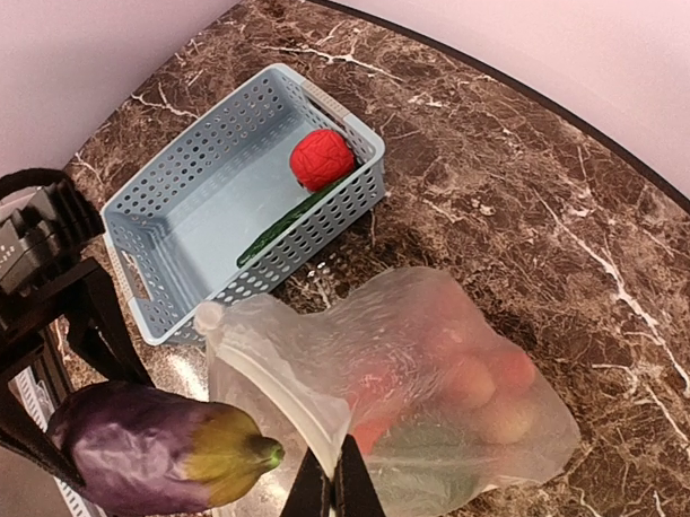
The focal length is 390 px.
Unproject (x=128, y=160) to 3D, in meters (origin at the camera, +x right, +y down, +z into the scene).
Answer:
(-0.356, -0.161, 0.555)

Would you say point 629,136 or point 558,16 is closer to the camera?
point 558,16

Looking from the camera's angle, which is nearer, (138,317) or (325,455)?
(325,455)

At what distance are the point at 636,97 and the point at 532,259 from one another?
0.225 m

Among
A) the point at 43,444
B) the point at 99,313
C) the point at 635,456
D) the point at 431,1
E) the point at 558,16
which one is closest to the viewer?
the point at 43,444

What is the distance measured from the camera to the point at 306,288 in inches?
15.88

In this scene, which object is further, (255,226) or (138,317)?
(255,226)

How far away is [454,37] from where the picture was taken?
47.4 cm

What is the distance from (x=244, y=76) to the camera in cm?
55.4

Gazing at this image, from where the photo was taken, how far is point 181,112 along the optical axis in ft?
1.844

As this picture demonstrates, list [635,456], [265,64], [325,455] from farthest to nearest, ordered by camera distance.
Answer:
[265,64] → [635,456] → [325,455]

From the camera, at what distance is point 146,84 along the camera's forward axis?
2.066 feet

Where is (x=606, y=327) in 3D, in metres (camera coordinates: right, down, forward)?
(0.256, 0.068, 0.316)

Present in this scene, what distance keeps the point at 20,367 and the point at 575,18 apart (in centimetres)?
55.7

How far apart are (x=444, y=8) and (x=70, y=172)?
0.704 metres

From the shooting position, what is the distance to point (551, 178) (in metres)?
0.381

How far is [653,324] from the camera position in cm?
30.2

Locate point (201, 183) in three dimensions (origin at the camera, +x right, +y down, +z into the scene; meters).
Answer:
(-0.188, -0.099, 0.479)

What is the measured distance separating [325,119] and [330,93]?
102 mm

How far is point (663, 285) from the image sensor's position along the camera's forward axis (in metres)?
0.311

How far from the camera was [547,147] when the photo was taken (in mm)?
395

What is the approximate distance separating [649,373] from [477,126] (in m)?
0.333

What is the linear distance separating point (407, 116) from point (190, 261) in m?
0.319
